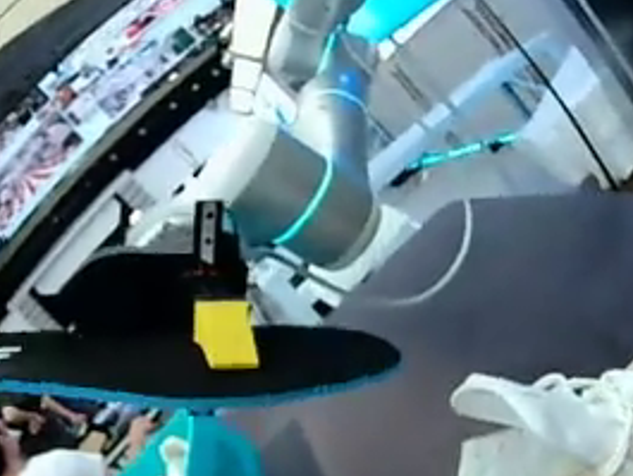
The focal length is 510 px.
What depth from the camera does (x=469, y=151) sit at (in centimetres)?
466.0

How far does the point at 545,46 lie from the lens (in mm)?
2421

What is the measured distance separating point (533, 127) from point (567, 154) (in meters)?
0.198

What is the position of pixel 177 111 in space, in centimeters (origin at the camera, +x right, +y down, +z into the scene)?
(-190.2, -180.9, 671.8)

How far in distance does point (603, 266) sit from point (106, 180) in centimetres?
704.2

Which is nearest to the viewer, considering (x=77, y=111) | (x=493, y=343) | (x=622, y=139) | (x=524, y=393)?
(x=524, y=393)

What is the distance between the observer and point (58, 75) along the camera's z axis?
6.133 m

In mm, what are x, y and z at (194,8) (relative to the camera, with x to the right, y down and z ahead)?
(-1669, -3235, 6372)

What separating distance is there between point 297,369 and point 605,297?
39.4 cm

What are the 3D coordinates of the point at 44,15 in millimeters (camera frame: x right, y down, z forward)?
(-3348, -2946, 5246)

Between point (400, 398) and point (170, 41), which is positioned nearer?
point (400, 398)

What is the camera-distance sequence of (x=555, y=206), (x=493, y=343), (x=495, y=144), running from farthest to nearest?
(x=495, y=144) → (x=555, y=206) → (x=493, y=343)

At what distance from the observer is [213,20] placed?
648.7 centimetres

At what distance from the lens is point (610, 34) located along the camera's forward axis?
1561 millimetres

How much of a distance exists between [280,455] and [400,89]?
5083mm

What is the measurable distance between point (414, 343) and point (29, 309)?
7.385 meters

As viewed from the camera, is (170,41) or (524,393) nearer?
(524,393)

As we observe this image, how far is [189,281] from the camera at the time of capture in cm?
29.6

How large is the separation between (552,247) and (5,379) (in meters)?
0.643

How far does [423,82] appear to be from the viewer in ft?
15.610

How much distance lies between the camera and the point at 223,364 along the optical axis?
20.6 cm

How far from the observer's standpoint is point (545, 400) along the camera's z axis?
209 mm

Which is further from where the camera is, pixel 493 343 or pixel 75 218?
pixel 75 218
